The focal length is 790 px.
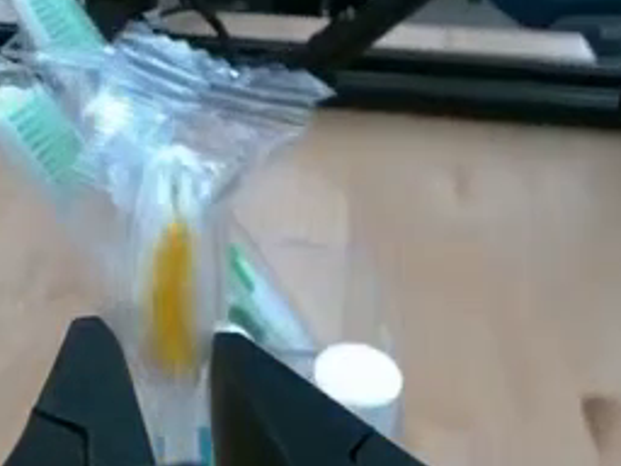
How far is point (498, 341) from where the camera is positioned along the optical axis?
38.6cm

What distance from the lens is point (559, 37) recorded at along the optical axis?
0.73 meters

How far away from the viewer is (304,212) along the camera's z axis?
0.46 m

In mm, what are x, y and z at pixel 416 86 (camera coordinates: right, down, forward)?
(70, -104, 581)

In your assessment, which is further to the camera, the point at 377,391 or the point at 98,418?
the point at 377,391

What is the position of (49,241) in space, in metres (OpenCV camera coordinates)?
(-0.141, 0.005, 0.407)

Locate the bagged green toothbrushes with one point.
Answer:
(86, 117)

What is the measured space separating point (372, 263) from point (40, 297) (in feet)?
0.57

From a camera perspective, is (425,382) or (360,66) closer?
(425,382)

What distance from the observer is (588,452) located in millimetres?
337

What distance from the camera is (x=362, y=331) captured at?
1.248 ft

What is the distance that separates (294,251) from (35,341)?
0.484ft

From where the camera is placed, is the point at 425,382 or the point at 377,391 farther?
the point at 425,382

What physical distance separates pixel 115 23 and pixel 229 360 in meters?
0.48

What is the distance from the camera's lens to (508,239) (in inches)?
18.05

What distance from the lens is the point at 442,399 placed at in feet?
1.15

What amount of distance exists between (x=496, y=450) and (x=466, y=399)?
27mm

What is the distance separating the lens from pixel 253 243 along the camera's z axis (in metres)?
0.43
